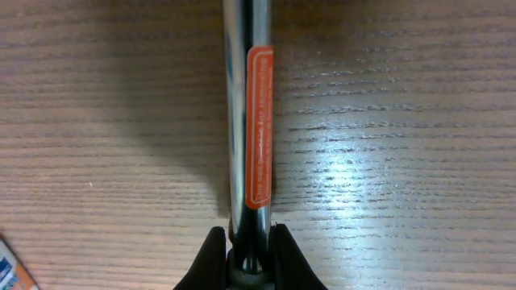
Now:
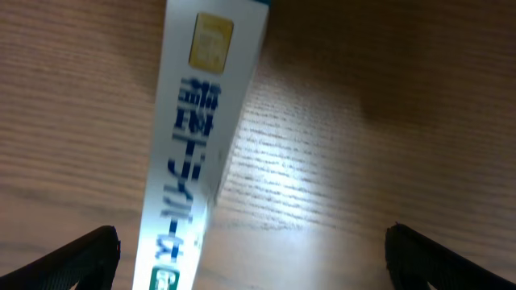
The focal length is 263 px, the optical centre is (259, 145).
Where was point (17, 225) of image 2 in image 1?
out of view
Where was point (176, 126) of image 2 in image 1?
moved
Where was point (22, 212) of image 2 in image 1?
out of view
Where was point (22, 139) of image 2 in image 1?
out of view
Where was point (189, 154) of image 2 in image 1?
moved
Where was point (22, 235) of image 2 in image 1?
out of view
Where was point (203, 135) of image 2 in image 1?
moved
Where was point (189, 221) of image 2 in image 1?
moved
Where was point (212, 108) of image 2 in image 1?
moved
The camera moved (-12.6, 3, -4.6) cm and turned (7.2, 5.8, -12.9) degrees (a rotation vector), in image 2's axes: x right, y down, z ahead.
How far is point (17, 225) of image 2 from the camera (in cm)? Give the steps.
Same point in image 1: out of view, so can't triangulate
Depth by eye ≈ 19.1 cm
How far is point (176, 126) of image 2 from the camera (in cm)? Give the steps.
Same point in image 1: it moved, so can't triangulate
Depth by eye ≈ 6.6 cm
